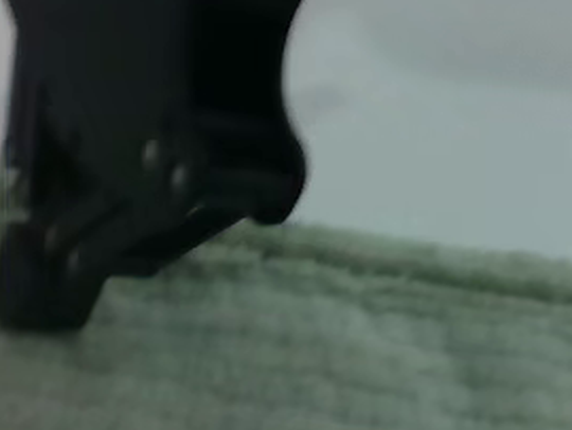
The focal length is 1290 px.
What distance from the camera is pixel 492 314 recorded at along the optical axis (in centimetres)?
28.4

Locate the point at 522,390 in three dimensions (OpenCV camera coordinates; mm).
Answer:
(50, 37, 268)

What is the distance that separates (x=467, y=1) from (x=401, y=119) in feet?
0.21

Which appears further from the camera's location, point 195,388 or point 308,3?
point 308,3

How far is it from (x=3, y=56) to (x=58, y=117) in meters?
0.13

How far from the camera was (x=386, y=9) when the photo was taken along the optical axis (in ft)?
1.27

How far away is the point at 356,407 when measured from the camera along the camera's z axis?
0.868 feet

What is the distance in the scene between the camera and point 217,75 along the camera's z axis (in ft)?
0.73

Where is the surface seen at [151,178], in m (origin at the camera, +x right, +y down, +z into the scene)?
(-0.023, -0.006, 0.220)

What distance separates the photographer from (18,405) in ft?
0.87

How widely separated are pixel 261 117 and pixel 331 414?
2.79 inches

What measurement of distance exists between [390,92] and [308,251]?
0.250 feet

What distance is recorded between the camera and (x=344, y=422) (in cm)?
26.2

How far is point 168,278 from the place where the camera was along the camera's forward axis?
292mm

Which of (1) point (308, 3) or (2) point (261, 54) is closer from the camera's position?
(2) point (261, 54)

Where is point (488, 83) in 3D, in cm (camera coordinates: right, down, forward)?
(5.6, -3.7, 35.9)

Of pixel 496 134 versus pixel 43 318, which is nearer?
pixel 43 318

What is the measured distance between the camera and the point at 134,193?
0.738 ft

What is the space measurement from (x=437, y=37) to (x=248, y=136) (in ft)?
0.55

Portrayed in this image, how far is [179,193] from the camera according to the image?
0.703 ft

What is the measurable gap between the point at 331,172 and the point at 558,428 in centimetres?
9.8
